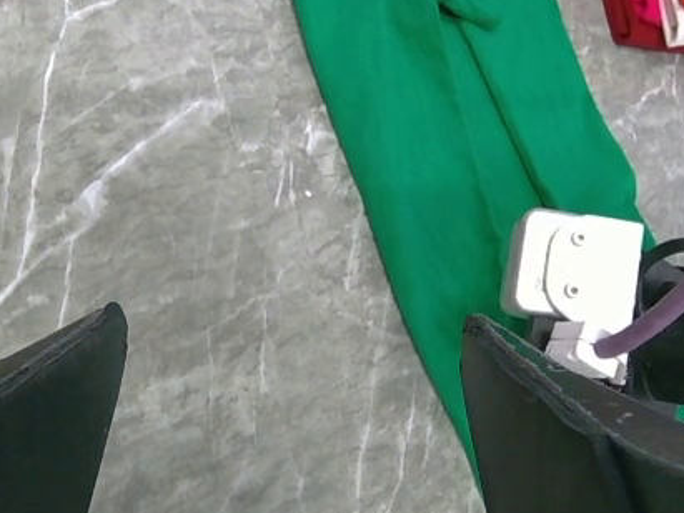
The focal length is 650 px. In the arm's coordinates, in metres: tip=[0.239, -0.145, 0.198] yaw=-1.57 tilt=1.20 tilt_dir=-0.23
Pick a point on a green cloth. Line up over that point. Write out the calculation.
Green cloth: at (465, 119)
Where the gripper would land: (106, 372)
Gap right in the picture ≈ 0.221 m
Gap up in the picture ≈ 0.181 m
Picture right, in the arm's axes = (cos(yaw), sin(yaw)) = (cos(-1.57), sin(-1.57)) = (0.001, -1.000)
Picture up, in the arm's axes = (-sin(yaw), cos(yaw)) = (1.000, 0.001)
Move = gap right × picture right + gap up × picture up = 0.221 × (0.001, -1.000) + 0.181 × (1.000, 0.001) = (0.181, -0.221) m
New position = tip + move = (0.239, -0.145) + (0.181, -0.221) = (0.420, -0.366) m
Length of the move = √(0.181² + (-0.221)²) = 0.286 m
Lined up already (within 0.02 m)? 0.286 ≥ 0.02, so no
